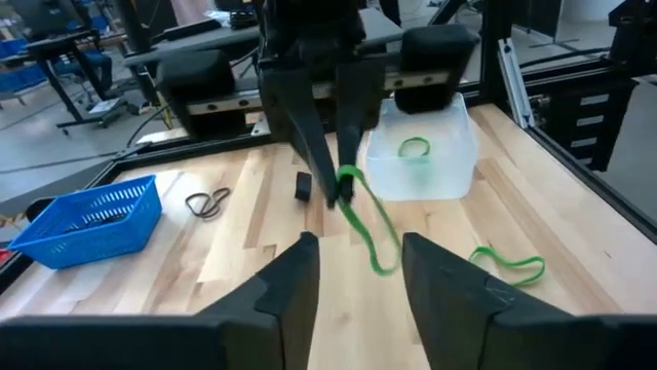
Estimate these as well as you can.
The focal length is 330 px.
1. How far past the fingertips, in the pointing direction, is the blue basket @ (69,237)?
About 25.5cm
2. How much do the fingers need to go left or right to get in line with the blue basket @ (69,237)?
Left 32.7cm
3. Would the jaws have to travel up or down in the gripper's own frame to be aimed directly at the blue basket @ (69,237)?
Down
